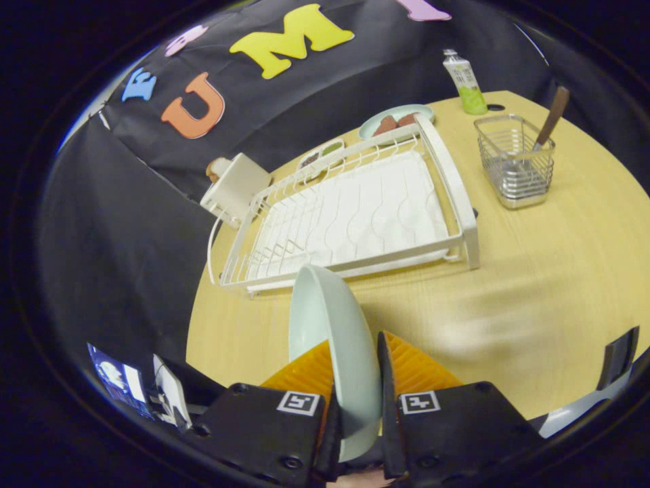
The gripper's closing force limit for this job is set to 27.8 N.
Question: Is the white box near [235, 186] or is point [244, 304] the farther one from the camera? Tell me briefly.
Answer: The white box near [235, 186].

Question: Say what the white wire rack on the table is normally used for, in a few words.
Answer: Drying washed dishes

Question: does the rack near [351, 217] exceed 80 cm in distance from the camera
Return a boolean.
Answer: False

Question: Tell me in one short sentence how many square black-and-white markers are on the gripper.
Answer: There are two markers on the gripper.

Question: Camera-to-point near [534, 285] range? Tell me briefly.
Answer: I'd estimate 14.7 cm.

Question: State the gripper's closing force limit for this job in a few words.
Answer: 27.8 N

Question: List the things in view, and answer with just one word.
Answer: Rack

